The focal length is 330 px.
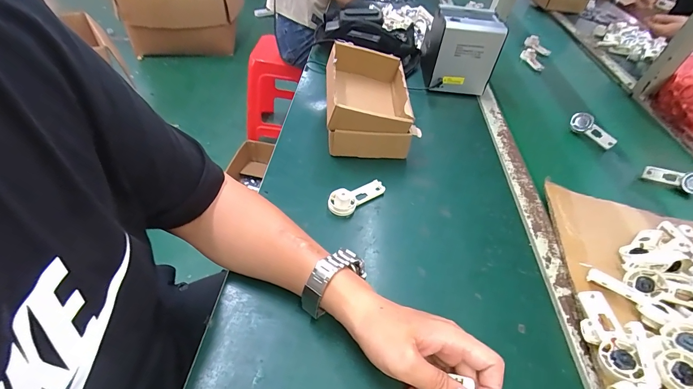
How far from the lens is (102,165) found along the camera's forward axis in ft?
0.858

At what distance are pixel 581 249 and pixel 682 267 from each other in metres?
0.118

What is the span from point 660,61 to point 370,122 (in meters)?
0.853

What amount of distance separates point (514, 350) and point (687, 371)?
14.3cm

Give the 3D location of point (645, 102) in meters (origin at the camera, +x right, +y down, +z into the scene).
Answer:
(0.798, -0.246, 0.887)

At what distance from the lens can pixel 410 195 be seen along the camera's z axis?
1.708 feet

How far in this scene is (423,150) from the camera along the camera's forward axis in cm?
60.4

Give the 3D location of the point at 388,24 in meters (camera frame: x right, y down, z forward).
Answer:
(0.118, -0.478, 0.935)

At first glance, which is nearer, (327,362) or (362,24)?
(327,362)

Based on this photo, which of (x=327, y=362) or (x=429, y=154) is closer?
(x=327, y=362)

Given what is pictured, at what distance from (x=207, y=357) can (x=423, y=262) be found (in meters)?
0.270

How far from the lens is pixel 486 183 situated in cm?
54.6

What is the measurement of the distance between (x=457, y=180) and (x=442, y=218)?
96 mm

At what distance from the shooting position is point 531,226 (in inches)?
19.41

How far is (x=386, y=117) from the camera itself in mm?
511

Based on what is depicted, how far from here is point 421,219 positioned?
0.485 meters

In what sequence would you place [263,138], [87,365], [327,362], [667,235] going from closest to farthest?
[87,365], [327,362], [667,235], [263,138]

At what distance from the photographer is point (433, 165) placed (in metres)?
0.572

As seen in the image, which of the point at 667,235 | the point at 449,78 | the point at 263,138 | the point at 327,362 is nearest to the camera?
the point at 327,362

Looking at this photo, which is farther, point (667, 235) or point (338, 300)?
point (667, 235)

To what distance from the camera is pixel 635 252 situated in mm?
436

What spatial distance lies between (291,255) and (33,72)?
9.72 inches

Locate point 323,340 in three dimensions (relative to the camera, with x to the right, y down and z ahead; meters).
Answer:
(-0.024, 0.156, 0.356)
